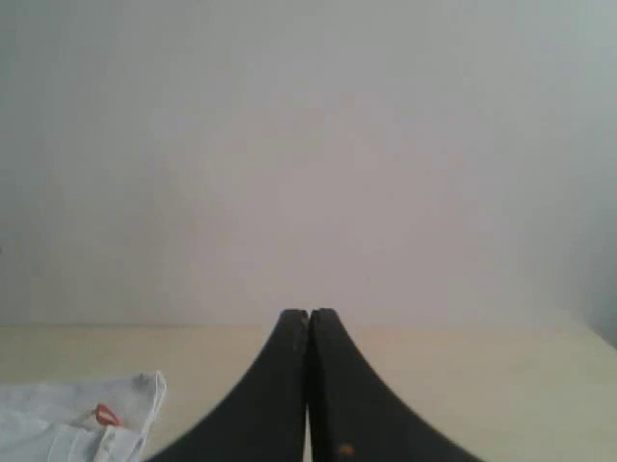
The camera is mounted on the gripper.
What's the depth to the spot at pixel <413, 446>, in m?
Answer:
0.064
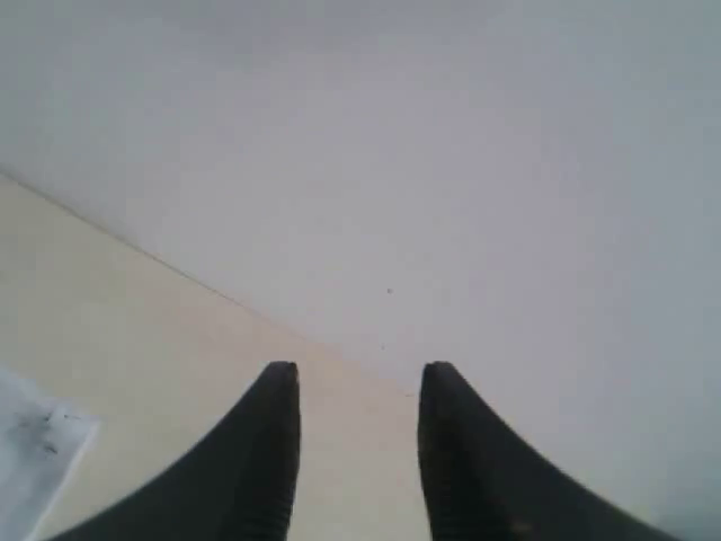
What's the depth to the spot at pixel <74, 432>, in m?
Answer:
0.269
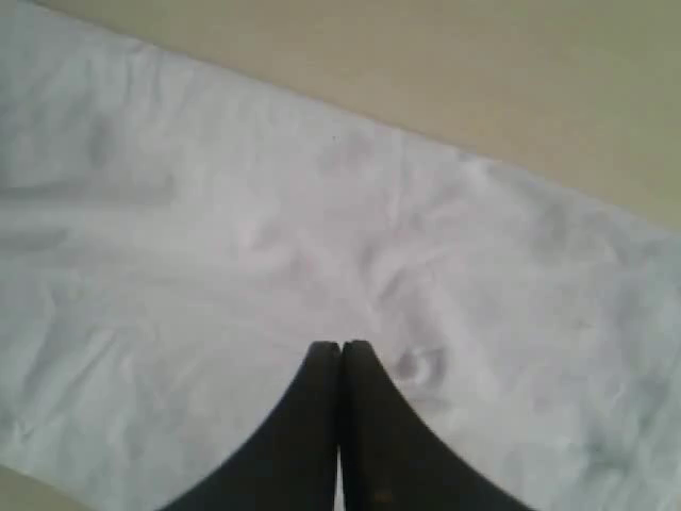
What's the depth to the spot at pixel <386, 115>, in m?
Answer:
0.289
